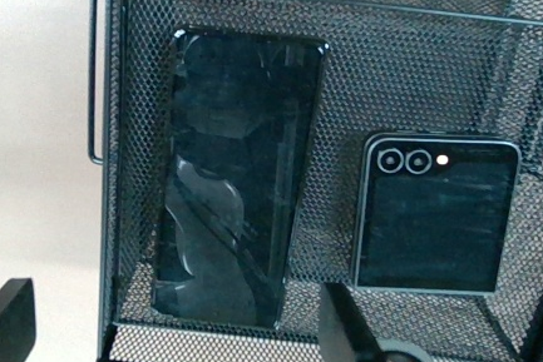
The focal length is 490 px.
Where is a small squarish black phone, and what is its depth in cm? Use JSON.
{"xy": [435, 213], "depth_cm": 23.3}
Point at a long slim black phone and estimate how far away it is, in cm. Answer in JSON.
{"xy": [235, 178], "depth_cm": 24.5}
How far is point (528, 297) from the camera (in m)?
0.27
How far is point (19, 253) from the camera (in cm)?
41.8
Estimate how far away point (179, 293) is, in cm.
27.0
